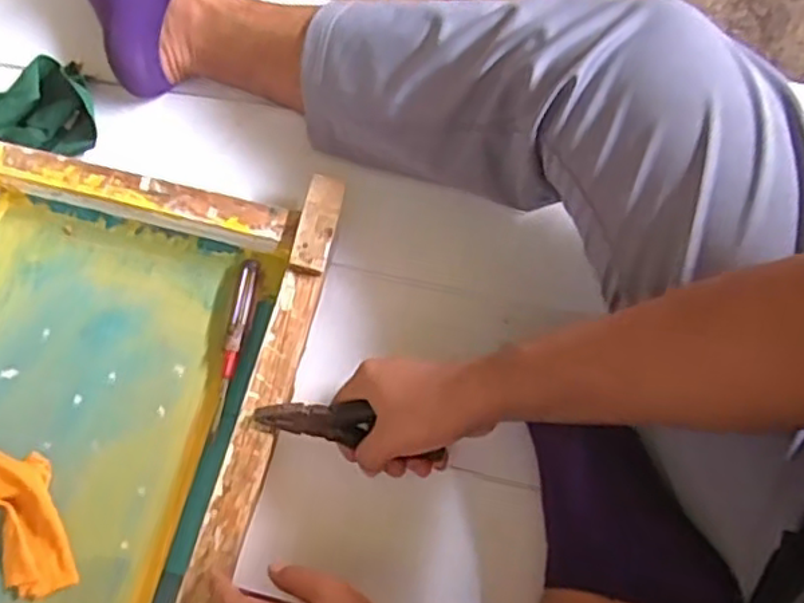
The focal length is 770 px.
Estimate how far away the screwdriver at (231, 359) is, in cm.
67.6
